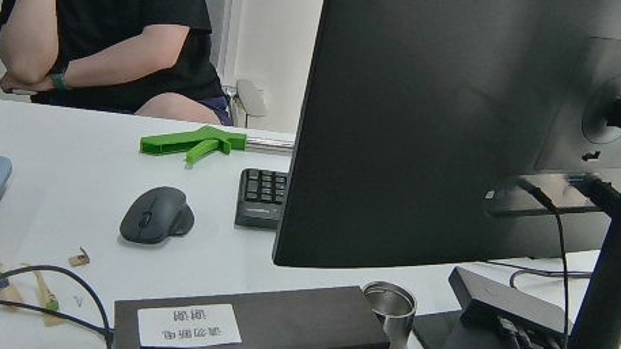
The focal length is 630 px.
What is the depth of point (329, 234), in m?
0.499
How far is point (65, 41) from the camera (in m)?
1.433
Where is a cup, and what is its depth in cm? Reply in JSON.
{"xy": [393, 303], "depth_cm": 64.4}
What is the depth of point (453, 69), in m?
0.457
